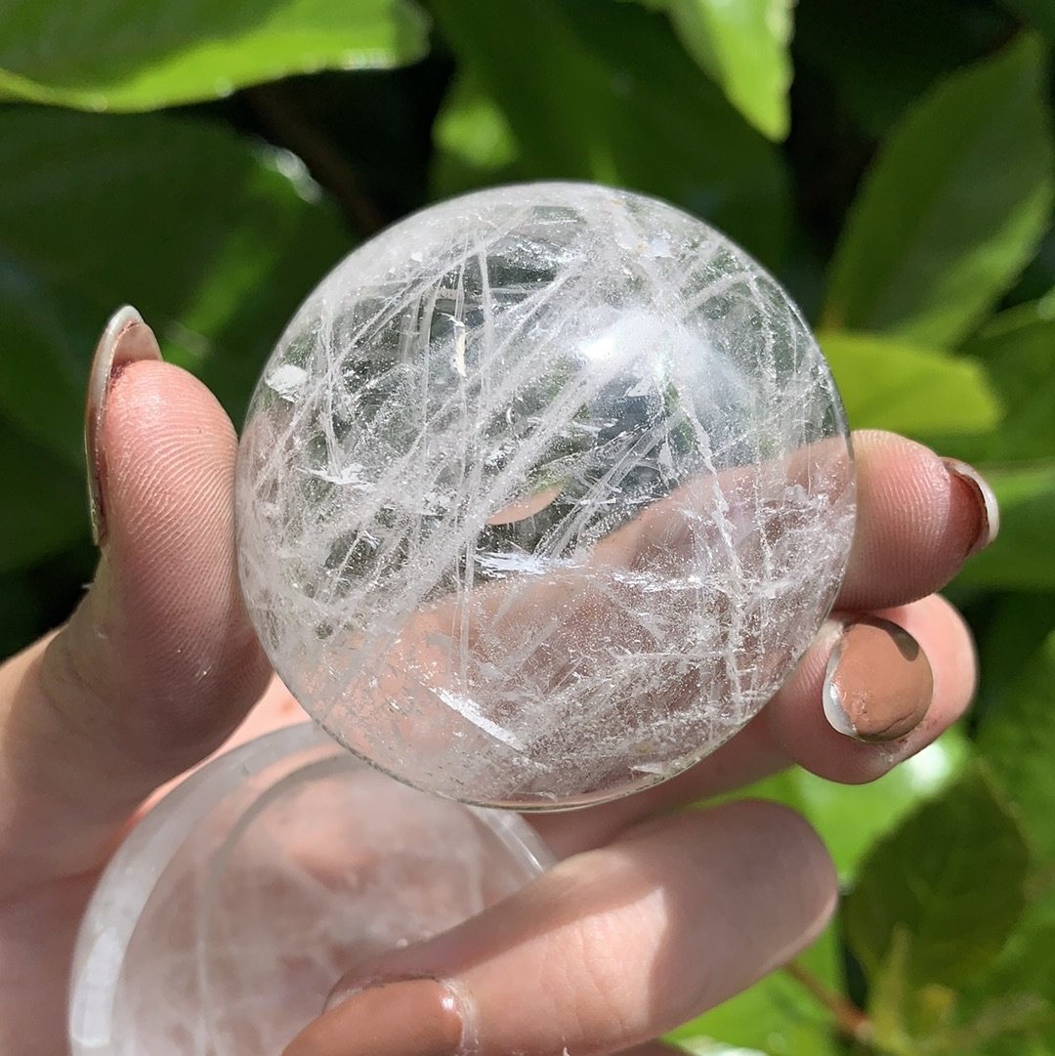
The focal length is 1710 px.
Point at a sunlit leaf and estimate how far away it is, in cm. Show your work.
Pixel: (942, 888)
Endpoints: (876, 977), (1001, 799)
Apparent size = √((1001 − 876)² + (977 − 799)²) = 218 px
Physical size ≈ 2.7 cm
Distance from the camera = focal length × physical size / apparent size = 1710 × 2.7 / 218 = 21.2 cm
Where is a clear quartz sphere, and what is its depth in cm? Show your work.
Pixel: (542, 495)
Endpoints: (356, 753), (728, 242)
Apparent size = √((728 − 356)² + (753 − 242)²) = 632 px
Physical size ≈ 5.5 cm
Distance from the camera = focal length × physical size / apparent size = 1710 × 5.5 / 632 = 14.9 cm
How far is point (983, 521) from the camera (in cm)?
17.4
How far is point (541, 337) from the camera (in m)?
0.145
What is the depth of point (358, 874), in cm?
19.6
